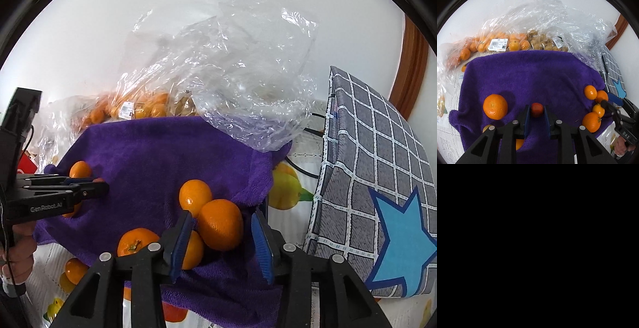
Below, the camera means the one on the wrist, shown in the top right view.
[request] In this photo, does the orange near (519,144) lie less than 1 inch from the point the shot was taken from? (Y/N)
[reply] N
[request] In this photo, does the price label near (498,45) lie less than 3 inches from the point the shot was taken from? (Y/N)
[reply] N
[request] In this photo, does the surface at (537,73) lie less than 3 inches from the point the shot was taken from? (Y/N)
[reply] N
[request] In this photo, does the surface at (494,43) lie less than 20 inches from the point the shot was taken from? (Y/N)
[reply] Y
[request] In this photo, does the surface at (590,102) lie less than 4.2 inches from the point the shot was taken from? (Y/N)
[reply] N
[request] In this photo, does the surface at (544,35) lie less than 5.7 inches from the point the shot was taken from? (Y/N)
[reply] N
